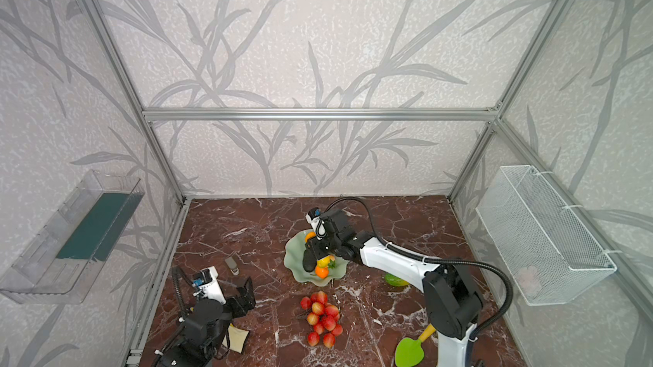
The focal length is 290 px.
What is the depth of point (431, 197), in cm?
125.2
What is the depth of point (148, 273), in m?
1.03
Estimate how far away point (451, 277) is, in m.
0.57
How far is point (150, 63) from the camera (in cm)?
85.2
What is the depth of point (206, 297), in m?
0.64
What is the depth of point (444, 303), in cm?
50.2
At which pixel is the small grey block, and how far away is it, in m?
(232, 264), 0.986 m
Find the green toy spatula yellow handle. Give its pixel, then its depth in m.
(409, 353), 0.834 m
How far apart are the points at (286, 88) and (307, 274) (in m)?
0.62
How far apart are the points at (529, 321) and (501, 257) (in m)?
0.24
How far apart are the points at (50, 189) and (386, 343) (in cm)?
94.8
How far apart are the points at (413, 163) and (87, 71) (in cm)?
110.7
